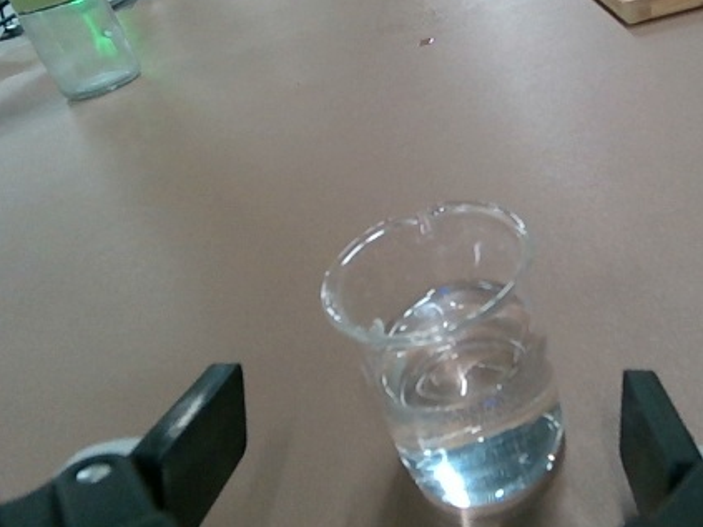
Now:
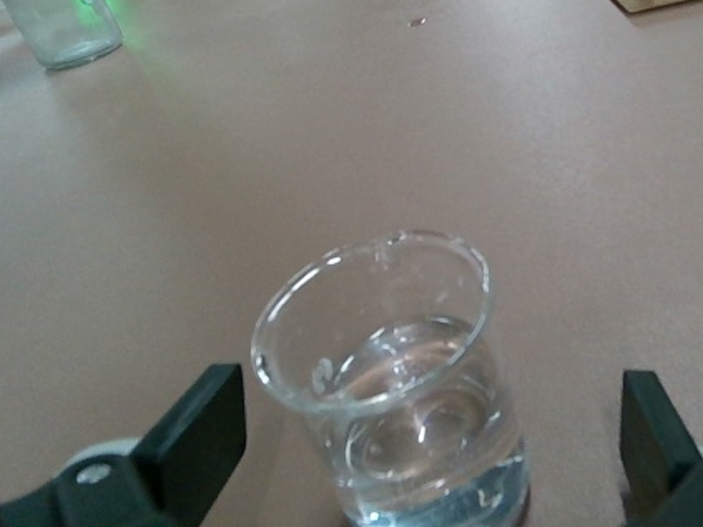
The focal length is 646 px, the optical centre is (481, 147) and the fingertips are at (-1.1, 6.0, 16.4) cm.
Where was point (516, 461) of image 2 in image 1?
[547, 419]
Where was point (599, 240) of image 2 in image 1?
[612, 223]
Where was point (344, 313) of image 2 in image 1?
[393, 278]
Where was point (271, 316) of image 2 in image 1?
[337, 271]
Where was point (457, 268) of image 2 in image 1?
[498, 234]
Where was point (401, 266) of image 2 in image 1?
[444, 236]
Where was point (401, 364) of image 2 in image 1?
[449, 320]
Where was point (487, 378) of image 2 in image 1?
[524, 337]
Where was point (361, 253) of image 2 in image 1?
[406, 225]
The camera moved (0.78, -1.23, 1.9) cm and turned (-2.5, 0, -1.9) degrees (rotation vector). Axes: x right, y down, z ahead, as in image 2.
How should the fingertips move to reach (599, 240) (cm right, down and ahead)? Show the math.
Match in image 1: (612, 223)
Lens distortion: small
Without the rotation = (612, 223) rotated by (2.5, 0, 1.9) degrees = (609, 199)
Shift in y = 199 - 240 = -41 px
Pixels from centre = 199 - 147 = 52 px
Depth = (focal length × move down - pixels from centre × move ahead) / shift = (646 × (-1.23) - 52 × 1.9) / (-41) = (-794.58 - 98.8) / (-41) = -893.38 / (-41) = 21.8 cm
Right of the camera = (x - centre x) × depth / focal length = (599 - 481) × 21.8 / 646 = 4.0 cm
Down from the camera = (y - centre y) × depth / focal length = (240 - 147) × 21.8 / 646 = 3.1 cm
From the fingertips = (right, down, depth) - fingertips = (4.0, 3.1, 21.8) - (-1.1, 6.0, 16.4) = (5.1, -2.9, 5.4) cm
Between the fingers? no
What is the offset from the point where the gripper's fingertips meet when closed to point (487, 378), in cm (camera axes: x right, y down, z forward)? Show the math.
Match in image 1: (524, 337)
Lens distortion: small
Without the rotation = (524, 337) rotated by (2.5, 0, 1.9) degrees = (518, 308)
Shift in y = 308 - 378 = -70 px
Pixels from centre = 308 - 147 = 161 px
Depth = (focal length × move down - pixels from centre × move ahead) / shift = (646 × (-1.23) - 161 × 1.9) / (-70) = (-794.58 - 305.9) / (-70) = -1100.48 / (-70) = 15.7 cm
Right of the camera = (x - centre x) × depth / focal length = (487 - 481) × 15.7 / 646 = 0.1 cm
Down from the camera = (y - centre y) × depth / focal length = (378 - 147) × 15.7 / 646 = 5.6 cm
From the fingertips = (right, down, depth) - fingertips = (0.1, 5.6, 15.7) - (-1.1, 6.0, 16.4) = (1.2, -0.4, -0.7) cm
Between the fingers? yes
